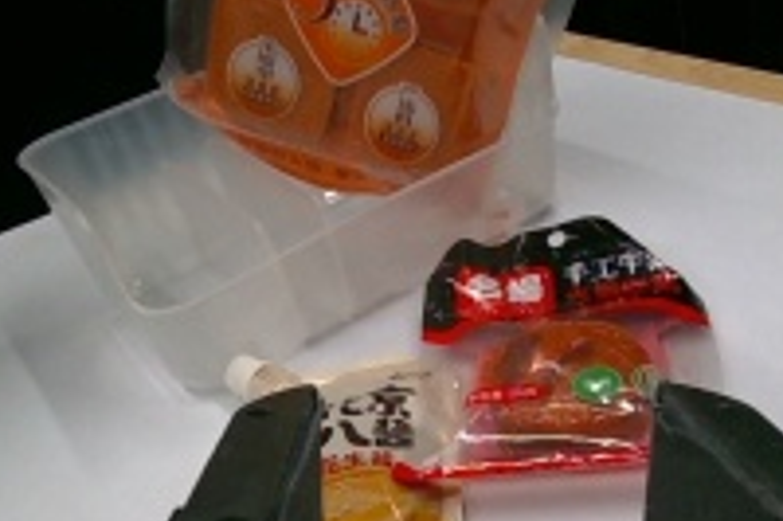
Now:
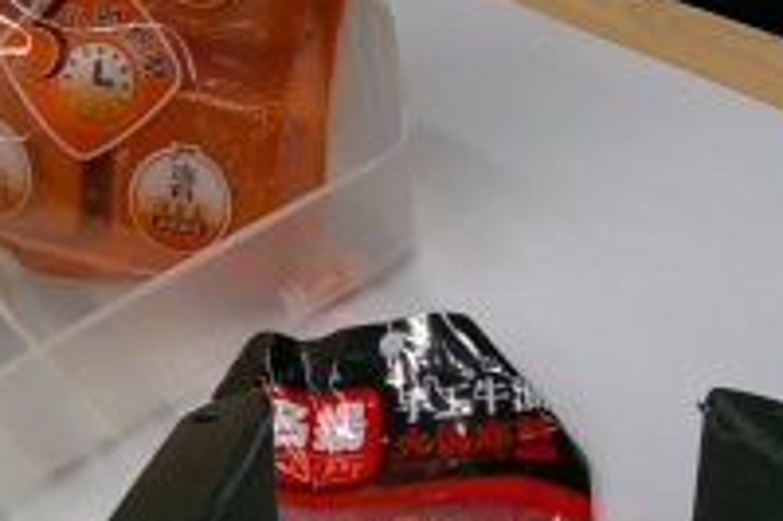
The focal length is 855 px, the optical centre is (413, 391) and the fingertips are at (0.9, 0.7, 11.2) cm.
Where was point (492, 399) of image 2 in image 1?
[631, 264]
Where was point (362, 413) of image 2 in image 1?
[539, 281]
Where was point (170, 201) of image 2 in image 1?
[394, 124]
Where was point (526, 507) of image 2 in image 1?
[662, 320]
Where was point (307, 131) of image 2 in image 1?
[498, 83]
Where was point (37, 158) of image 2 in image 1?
[304, 79]
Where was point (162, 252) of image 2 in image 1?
[383, 161]
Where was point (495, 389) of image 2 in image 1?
[633, 258]
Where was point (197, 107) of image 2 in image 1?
[424, 59]
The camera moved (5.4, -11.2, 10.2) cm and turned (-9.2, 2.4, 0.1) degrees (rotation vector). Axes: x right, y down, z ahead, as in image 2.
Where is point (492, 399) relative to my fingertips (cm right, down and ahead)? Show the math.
In image 1: (631, 264)
Lens distortion: small
Corrected for the turn = (631, 264) rotated by (9.2, -2.4, -0.1) degrees = (600, 121)
Parallax in y = 121 - 399 = -278 px
Pixels from centre = 121 - 391 = -270 px
Depth = (focal length * move down - pixels from centre * move ahead) / parallax = (855 * (-11.2) - (-270) * 10.2) / (-278) = (-9576 - (-2754)) / (-278) = -6822 / (-278) = 24.5 cm
Right of the camera = (x - centre x) * depth / focal length = (492 - 413) * 24.5 / 855 = 2.3 cm
Down from the camera = (y - centre y) * depth / focal length = (399 - 391) * 24.5 / 855 = 0.2 cm
From the fingertips = (right, down, depth) - fingertips = (2.3, 0.2, 24.5) - (0.9, 0.7, 11.2) = (1.4, -0.5, 13.3) cm
Between the fingers? no
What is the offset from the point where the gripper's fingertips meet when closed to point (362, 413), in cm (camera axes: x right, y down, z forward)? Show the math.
In image 1: (539, 281)
Lens distortion: small
Corrected for the turn = (539, 281) rotated by (9.2, -2.4, -0.1) degrees = (506, 138)
Parallax in y = 138 - 413 = -275 px
Pixels from centre = 138 - 391 = -253 px
Depth = (focal length * move down - pixels from centre * move ahead) / parallax = (855 * (-11.2) - (-253) * 10.2) / (-275) = (-9576 - (-2580.6)) / (-275) = -6995.4 / (-275) = 25.4 cm
Right of the camera = (x - centre x) * depth / focal length = (362 - 413) * 25.4 / 855 = -1.5 cm
Down from the camera = (y - centre y) * depth / focal length = (413 - 391) * 25.4 / 855 = 0.7 cm
From the fingertips = (right, down, depth) - fingertips = (-1.5, 0.7, 25.4) - (0.9, 0.7, 11.2) = (-2.4, 0.0, 14.2) cm
Between the fingers? no
